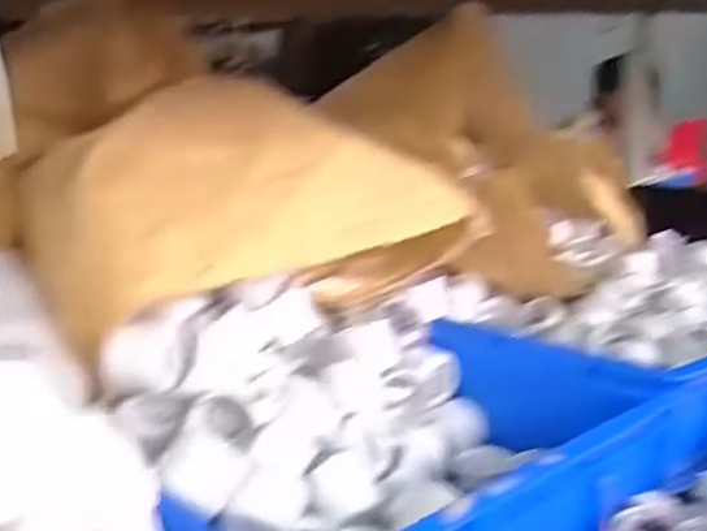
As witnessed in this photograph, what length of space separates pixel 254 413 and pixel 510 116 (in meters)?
0.716

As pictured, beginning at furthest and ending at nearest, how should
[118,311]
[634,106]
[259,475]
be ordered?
[634,106]
[118,311]
[259,475]

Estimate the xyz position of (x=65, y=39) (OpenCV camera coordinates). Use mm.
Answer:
(-302, -237, 810)

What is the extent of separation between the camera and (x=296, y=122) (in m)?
0.781

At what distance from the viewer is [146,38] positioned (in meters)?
0.838

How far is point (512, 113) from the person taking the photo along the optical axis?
1.207m

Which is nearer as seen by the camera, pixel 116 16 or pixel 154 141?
pixel 154 141

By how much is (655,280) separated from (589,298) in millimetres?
78

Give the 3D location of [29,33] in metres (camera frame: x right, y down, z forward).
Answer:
(-0.338, -0.242, 0.802)

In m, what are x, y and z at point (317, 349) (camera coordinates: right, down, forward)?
(-0.036, 0.084, 0.779)

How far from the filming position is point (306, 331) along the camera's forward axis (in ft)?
2.587

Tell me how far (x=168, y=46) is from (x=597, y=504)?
2.071 ft

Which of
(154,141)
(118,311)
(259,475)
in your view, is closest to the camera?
(259,475)

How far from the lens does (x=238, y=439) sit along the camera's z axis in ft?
2.026

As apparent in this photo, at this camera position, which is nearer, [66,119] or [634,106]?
[66,119]

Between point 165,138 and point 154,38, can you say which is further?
point 154,38

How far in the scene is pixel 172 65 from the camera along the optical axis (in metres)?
0.874

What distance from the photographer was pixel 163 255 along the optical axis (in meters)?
0.664

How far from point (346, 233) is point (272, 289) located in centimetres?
9.6

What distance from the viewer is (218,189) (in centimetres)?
70.3

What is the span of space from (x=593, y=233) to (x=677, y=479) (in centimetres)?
38.6

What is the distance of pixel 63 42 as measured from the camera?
81.1 centimetres

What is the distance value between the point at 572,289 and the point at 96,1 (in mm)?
632
